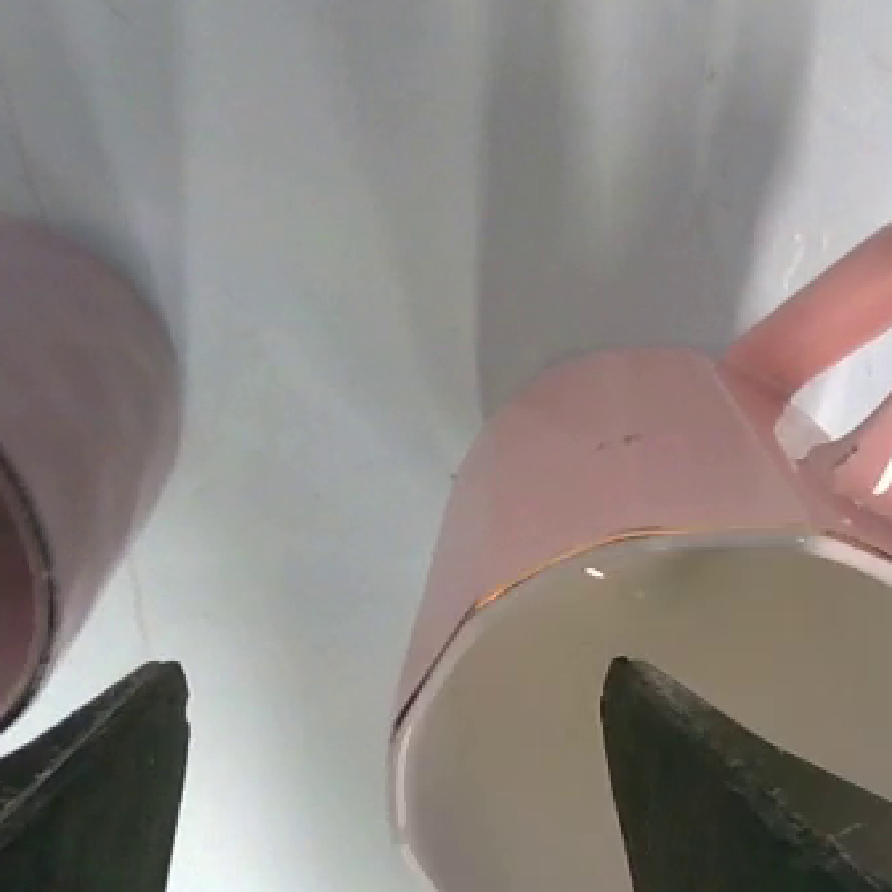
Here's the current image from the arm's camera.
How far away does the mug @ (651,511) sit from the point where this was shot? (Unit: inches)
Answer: 5.1
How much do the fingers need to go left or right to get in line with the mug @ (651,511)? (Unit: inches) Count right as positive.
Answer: 1.3
